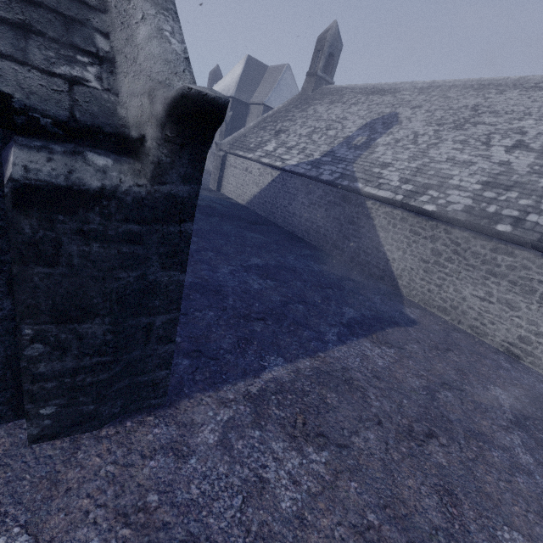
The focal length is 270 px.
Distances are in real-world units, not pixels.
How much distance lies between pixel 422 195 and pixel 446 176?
1188 mm

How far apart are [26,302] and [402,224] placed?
32.8ft

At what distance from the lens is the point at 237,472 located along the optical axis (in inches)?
111

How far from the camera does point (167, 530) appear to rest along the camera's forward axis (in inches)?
88.8

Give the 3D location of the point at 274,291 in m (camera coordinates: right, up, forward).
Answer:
(0.08, -0.51, 7.00)

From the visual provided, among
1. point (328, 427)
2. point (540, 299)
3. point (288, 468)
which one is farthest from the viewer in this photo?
point (540, 299)

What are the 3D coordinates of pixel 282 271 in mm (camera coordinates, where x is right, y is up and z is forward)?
(356, -13, 8445)

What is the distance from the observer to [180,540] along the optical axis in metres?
2.22

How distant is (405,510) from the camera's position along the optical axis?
9.55 feet

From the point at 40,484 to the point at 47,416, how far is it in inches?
20.6

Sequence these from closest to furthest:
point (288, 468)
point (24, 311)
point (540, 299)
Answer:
1. point (24, 311)
2. point (288, 468)
3. point (540, 299)

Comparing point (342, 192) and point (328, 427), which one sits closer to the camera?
point (328, 427)

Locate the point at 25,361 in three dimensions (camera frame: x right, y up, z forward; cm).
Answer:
(-198, -72, 219)

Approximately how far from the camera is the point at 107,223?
80.0 inches

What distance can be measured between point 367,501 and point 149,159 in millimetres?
3916

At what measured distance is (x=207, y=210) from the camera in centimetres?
1337

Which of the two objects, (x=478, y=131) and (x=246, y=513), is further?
(x=478, y=131)

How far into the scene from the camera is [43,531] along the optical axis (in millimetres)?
2064

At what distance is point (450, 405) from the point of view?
4.69 m

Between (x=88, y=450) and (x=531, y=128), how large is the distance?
573 inches

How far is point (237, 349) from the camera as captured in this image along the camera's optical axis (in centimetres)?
457

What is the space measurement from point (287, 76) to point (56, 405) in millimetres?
32608

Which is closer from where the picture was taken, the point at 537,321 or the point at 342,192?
the point at 537,321
